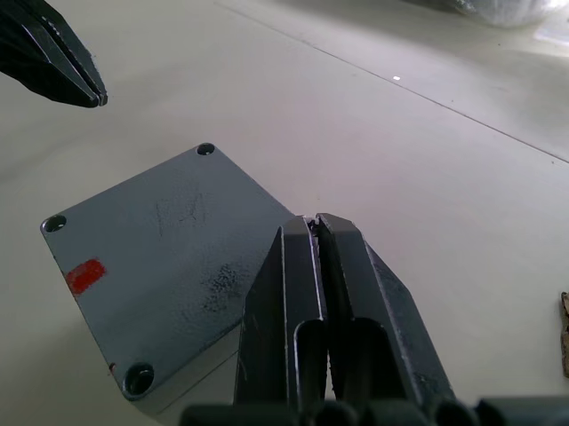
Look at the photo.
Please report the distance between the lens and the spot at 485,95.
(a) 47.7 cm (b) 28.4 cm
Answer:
(b) 28.4 cm
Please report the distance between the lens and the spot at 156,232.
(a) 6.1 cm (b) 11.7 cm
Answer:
(b) 11.7 cm
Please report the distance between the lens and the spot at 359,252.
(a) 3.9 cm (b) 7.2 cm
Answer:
(b) 7.2 cm
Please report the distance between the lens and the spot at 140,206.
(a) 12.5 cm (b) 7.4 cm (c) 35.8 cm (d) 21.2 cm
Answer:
(a) 12.5 cm
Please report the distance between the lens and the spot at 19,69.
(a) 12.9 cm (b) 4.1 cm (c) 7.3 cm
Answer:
(a) 12.9 cm
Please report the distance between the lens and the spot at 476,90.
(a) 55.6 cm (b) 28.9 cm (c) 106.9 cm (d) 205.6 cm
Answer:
(b) 28.9 cm
